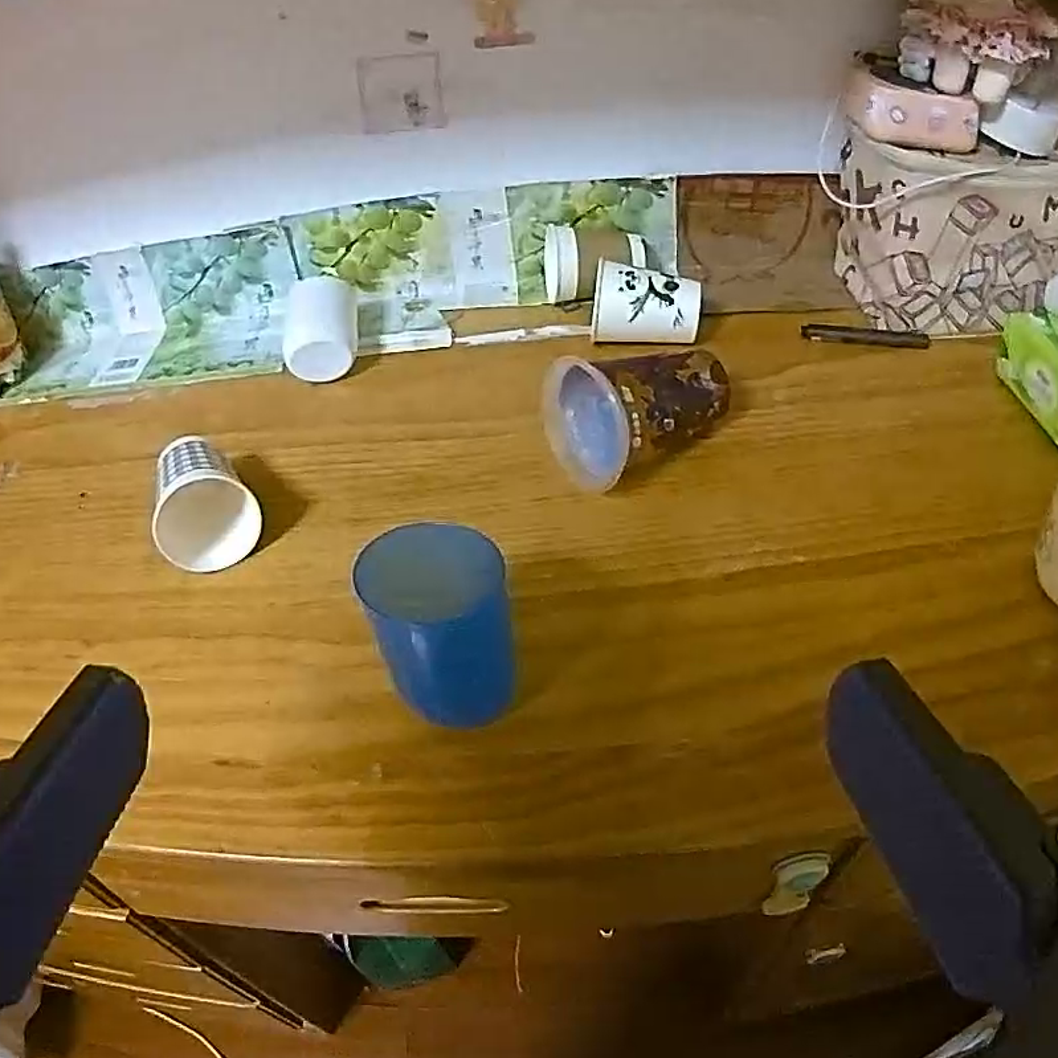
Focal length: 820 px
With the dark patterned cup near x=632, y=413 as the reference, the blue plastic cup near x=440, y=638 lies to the left in the picture.
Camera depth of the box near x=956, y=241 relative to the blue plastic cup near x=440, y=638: farther.
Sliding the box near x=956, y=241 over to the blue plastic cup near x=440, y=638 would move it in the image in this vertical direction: down.
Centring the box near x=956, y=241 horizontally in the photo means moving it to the left.
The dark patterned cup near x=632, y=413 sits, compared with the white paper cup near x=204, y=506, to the right in the photo.
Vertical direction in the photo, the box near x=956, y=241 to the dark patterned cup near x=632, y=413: down.
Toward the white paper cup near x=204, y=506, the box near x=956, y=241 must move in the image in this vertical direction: down.
